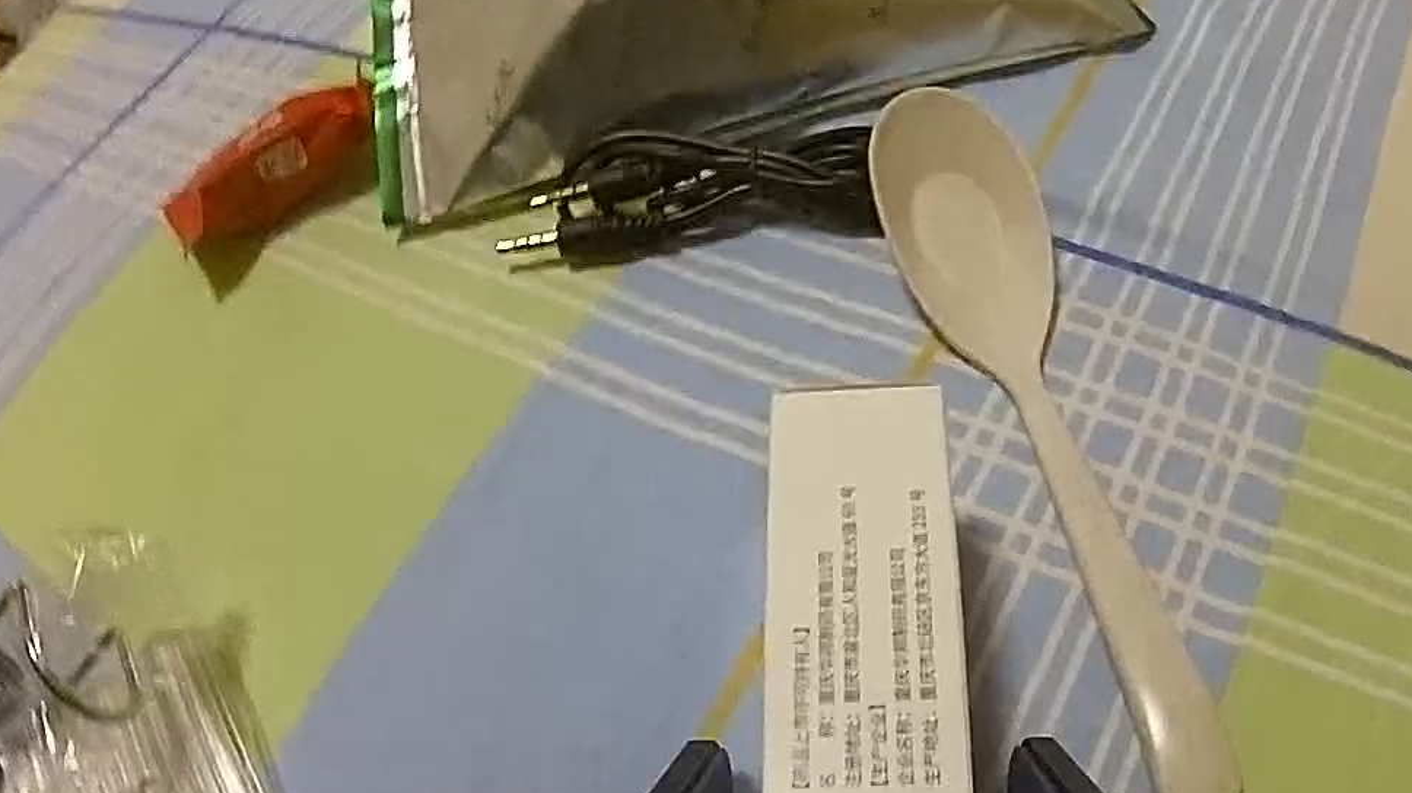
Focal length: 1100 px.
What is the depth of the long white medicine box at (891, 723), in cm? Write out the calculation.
Actual size ≈ 2.4 cm
Edges: (763, 727), (969, 721)
Size in the image = √((969 - 763)² + (727 - 721)²) = 206 px
Distance = focal length · actual size / size in the image = 1100 · 2.4 / 206 = 12.8 cm
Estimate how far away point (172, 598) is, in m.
0.194
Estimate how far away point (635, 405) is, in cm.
21.2
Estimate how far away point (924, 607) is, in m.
0.133
